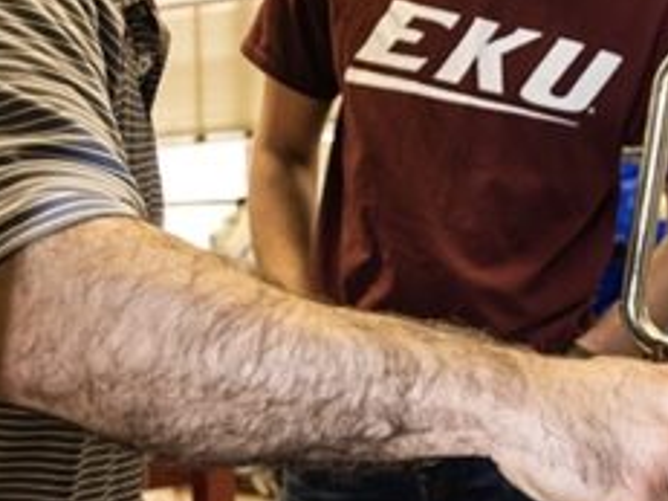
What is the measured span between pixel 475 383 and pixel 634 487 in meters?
0.11

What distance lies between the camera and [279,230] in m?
2.04

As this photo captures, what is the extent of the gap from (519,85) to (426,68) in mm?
110

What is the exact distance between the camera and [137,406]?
33.2 inches

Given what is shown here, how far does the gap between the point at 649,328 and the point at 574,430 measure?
0.86m

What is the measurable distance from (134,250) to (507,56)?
1.07m

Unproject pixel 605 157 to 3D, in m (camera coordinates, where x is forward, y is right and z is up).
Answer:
(1.90, 0.33, 0.11)

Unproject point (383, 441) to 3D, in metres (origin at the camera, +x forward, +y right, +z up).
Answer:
(0.88, 0.03, -0.10)

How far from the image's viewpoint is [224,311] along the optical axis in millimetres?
831

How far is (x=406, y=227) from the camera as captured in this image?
1839 millimetres

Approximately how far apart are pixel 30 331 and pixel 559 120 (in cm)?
111

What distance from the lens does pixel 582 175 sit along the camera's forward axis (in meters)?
1.88

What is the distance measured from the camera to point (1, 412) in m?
1.20

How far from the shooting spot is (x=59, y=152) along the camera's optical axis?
2.89 feet

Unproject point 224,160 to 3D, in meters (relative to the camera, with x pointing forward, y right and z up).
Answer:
(7.95, -0.52, 0.45)

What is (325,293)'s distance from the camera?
2027mm

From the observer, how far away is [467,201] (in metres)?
1.84

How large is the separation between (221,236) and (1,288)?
254 inches
